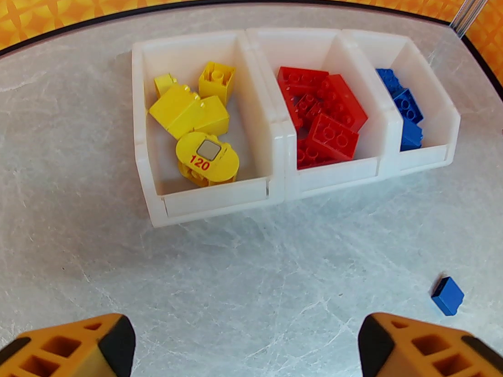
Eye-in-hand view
A curtain drawn sideways across the camera's view hides the yellow brick near 178,109 sooner than the blue lego near 448,297. Was it drawn from the right or left? Answer in JSON. -> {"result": "left"}
From the camera's view, which of right or left makes the statement 'the yellow lego near 206,161 lies to the ___ of the blue lego near 448,297' untrue? Answer in JSON. -> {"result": "right"}
A scan reads the image's pixels row by row starting from the top. Which does it reach first, the yellow lego near 206,161 or the blue lego near 448,297? Answer in JSON. -> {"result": "the yellow lego"}
Ranked by vertical place in the image, with rank 1 nearest the top edge, which of the yellow lego near 206,161 or the blue lego near 448,297 has the lower-numbered rank? Answer in JSON. -> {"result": "the yellow lego"}
